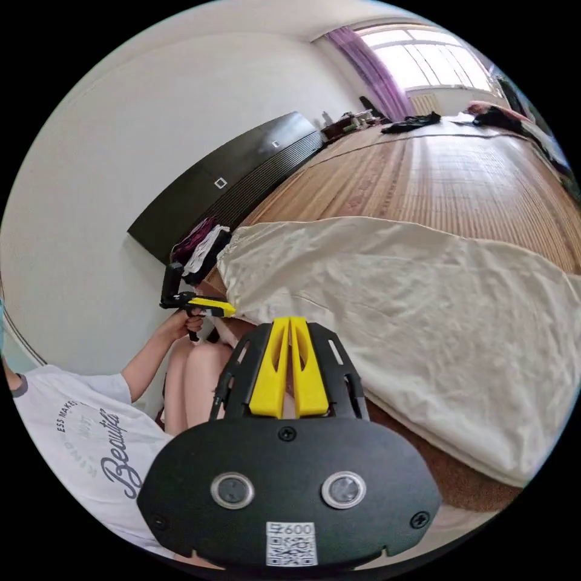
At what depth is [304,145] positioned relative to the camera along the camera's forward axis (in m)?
2.423

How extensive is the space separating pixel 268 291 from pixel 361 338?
39.9 cm

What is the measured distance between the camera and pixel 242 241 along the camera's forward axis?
114.1 centimetres

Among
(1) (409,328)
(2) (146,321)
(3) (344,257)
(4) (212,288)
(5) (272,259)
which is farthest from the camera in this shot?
(2) (146,321)

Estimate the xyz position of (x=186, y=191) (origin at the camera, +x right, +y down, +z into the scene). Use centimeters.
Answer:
(-129.8, -136.3, 171.9)

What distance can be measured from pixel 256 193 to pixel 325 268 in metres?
2.231

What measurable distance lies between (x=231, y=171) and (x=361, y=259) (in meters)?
2.450

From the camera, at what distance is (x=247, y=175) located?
2.068 meters

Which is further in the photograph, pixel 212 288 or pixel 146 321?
pixel 146 321

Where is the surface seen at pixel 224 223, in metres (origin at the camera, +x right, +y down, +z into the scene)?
(-0.810, -0.964, 2.022)

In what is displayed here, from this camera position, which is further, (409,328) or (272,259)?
(272,259)

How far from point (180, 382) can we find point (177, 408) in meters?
0.137

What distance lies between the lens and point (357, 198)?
2.302ft

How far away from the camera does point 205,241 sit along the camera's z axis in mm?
1356

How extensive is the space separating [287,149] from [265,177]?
0.805 metres

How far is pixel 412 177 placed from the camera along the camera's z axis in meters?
0.538

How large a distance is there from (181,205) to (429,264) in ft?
7.989

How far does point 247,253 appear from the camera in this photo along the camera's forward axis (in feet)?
3.314

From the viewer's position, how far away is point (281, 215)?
1.164 metres

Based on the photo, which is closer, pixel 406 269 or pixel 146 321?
pixel 406 269

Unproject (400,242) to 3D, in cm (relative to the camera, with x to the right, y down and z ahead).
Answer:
(31.8, -15.4, 40.2)

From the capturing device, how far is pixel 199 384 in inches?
24.17

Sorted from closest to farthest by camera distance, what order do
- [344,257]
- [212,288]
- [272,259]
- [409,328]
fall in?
[409,328], [344,257], [272,259], [212,288]
